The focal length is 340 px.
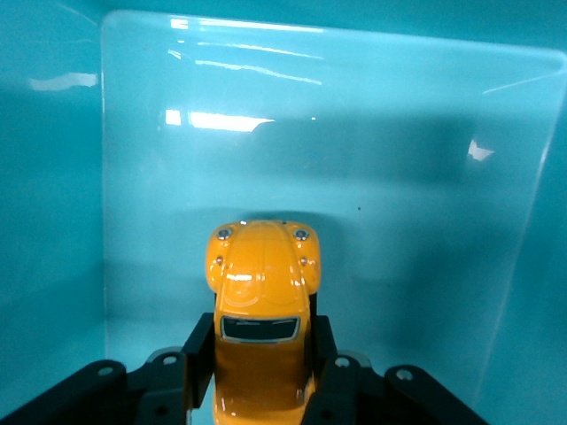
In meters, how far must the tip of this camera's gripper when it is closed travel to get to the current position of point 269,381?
0.04

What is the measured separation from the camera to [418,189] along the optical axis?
6.76 inches

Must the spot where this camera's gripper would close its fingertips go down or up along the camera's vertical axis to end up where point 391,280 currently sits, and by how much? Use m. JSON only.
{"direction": "up", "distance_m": 0.028}

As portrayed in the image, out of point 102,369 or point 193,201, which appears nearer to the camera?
point 102,369

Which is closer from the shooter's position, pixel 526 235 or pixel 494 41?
pixel 494 41

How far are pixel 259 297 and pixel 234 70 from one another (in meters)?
0.11

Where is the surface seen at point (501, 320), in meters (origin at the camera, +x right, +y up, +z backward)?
(0.115, -0.055, -0.181)

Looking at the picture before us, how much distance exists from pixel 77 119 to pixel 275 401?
0.15 metres

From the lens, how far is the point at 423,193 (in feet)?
0.56

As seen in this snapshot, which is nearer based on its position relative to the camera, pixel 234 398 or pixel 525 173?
pixel 234 398

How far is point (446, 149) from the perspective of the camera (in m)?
0.17

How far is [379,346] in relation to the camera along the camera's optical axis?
193mm

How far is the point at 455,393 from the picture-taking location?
195 mm

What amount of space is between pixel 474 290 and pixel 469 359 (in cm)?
4.1

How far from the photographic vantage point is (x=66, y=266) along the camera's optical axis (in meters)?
0.17

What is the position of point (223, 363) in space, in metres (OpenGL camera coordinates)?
(-0.023, -0.055, -0.128)

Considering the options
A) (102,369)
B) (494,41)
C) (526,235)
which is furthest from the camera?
(526,235)

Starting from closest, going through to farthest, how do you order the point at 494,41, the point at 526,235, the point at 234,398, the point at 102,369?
the point at 102,369
the point at 234,398
the point at 494,41
the point at 526,235

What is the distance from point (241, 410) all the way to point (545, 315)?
0.461ft

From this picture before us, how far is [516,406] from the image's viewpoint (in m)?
0.17

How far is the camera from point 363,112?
0.545ft

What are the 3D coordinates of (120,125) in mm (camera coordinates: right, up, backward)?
(-86, 47, -177)

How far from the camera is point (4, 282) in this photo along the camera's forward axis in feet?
0.45

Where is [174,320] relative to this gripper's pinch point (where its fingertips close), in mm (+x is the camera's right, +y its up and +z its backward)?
(-55, 1, -37)

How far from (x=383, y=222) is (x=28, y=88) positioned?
16.7 centimetres

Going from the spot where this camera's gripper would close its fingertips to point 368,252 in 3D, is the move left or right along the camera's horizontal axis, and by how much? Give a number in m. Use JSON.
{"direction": "right", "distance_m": 0.054}
